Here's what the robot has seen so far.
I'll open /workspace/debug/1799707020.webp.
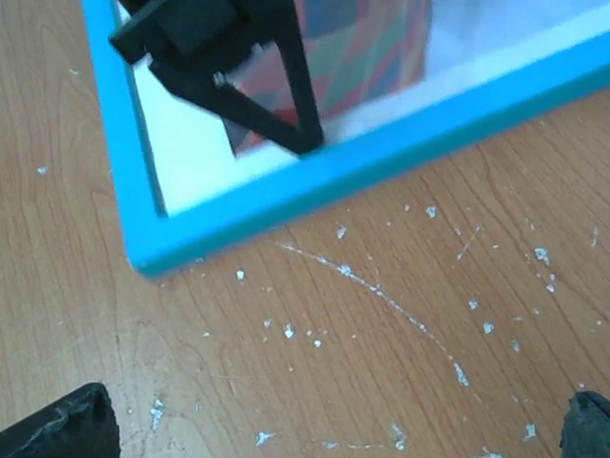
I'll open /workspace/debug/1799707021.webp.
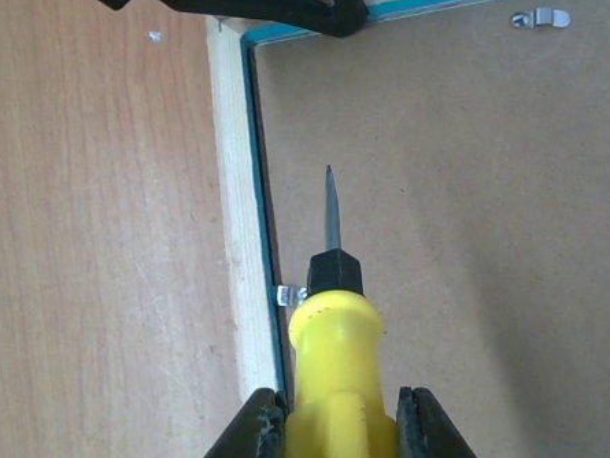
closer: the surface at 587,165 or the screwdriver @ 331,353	the screwdriver @ 331,353
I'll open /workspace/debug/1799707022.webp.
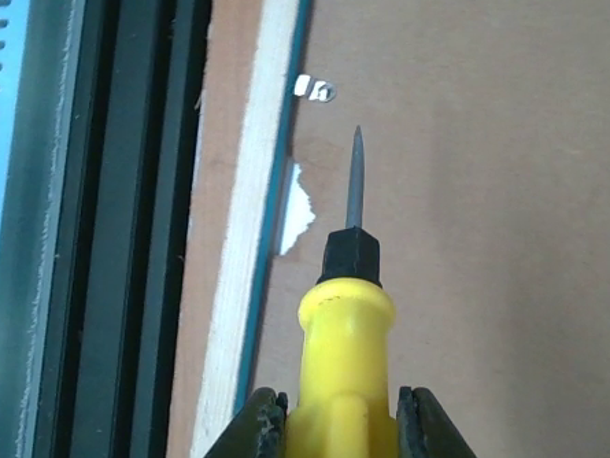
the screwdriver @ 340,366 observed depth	94 millimeters
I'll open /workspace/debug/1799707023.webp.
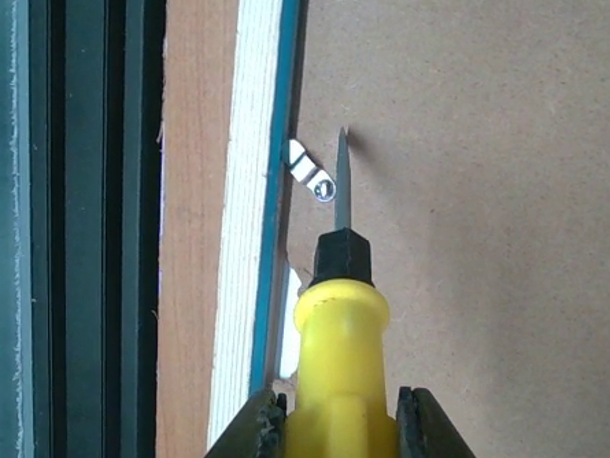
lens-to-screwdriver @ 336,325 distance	100 millimeters
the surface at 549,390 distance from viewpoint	152 millimeters
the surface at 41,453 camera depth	239 millimeters
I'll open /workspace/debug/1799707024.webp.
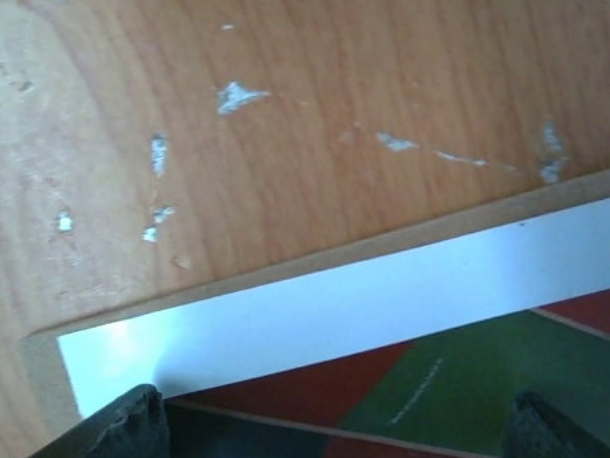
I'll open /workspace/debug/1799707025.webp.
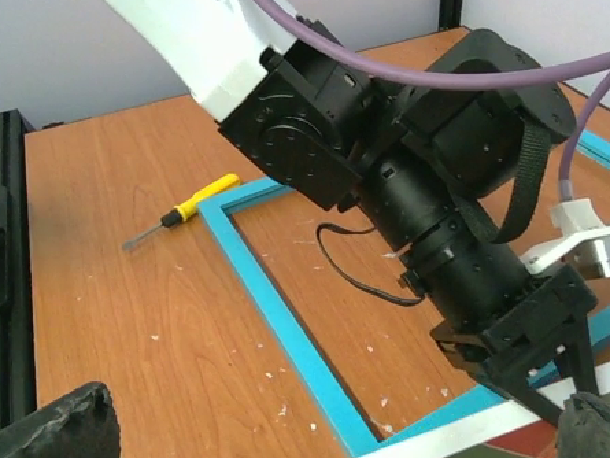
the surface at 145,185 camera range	629 millimeters
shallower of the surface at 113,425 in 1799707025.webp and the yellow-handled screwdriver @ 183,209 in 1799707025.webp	the surface at 113,425 in 1799707025.webp
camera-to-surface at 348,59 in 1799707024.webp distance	96 millimeters
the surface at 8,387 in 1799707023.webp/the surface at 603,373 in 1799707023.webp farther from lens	the surface at 8,387 in 1799707023.webp
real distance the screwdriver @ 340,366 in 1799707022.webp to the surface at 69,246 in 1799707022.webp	190 millimeters
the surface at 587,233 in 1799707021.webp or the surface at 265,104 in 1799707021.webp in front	the surface at 587,233 in 1799707021.webp
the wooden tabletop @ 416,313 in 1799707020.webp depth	245 millimeters
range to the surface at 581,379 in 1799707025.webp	296 millimeters
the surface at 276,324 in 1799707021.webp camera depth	215 millimeters
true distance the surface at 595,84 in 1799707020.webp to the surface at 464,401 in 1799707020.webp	177 millimeters
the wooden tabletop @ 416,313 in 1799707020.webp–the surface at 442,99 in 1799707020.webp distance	121 millimeters
